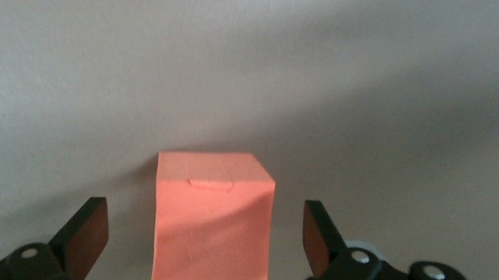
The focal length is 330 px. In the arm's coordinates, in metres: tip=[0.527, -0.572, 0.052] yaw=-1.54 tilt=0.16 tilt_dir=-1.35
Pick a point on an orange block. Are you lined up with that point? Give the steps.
Orange block: at (213, 222)
Spot straight below the gripper: (205, 218)
Error right in the image ≈ 0.004 m
Error up in the image ≈ -0.001 m
Image right, in the arm's axes = (cos(yaw), sin(yaw)) = (cos(-1.54), sin(-1.54)) = (0.031, -1.000)
Image up, in the arm's axes = (-sin(yaw), cos(yaw)) = (1.000, 0.031)
Move = error right * image right + error up * image up = 0.004 * (0.031, -1.000) + (-0.001) * (1.000, 0.031) = (-0.001, -0.004) m
New position = tip + move = (0.527, -0.572) + (-0.001, -0.004) = (0.526, -0.576) m
Distance to move = sqrt((-0.001)^2 + (-0.004)^2) = 0.004 m
Lined up (within 0.02 m)? 0.004 < 0.02, so yes
